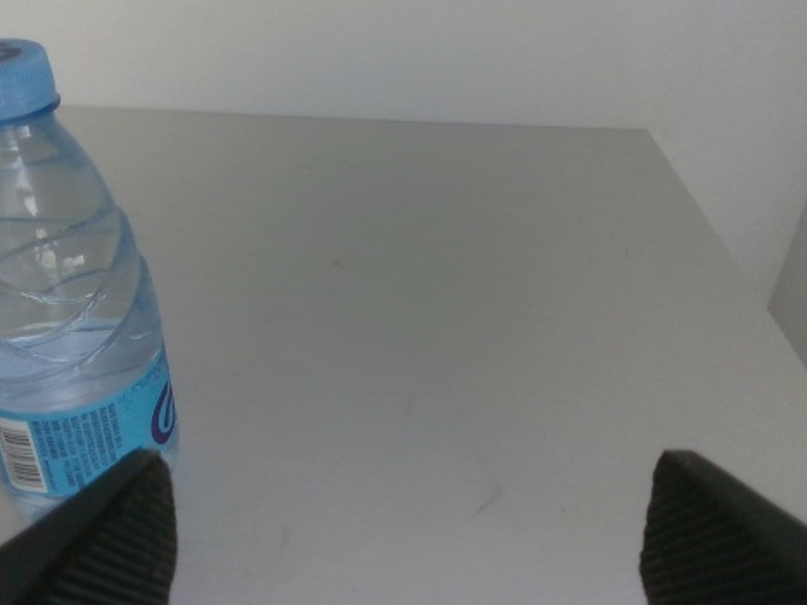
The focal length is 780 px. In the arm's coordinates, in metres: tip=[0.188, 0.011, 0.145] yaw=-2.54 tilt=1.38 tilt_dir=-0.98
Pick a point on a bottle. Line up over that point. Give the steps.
Bottle: at (45, 292)
Where the gripper would land: below the picture
Offset right in the picture ≈ -0.100 m
Offset up in the picture ≈ 0.106 m
Picture right, in the arm's axes = (cos(yaw), sin(yaw)) = (cos(-2.54), sin(-2.54)) = (-0.824, -0.566)
Picture up, in the arm's axes = (-sin(yaw), cos(yaw)) = (0.566, -0.824)
Move = offset right · picture right + offset up · picture up = -0.100 · (-0.824, -0.566) + 0.106 · (0.566, -0.824) = (0.142, -0.031) m
New position = tip + move = (0.188, 0.011) + (0.142, -0.031) = (0.330, -0.020) m
Distance to move = √(0.142² + (-0.031)²) = 0.145 m
Lined up before the move (within 0.02 m)? 0.145 ≥ 0.02, so no
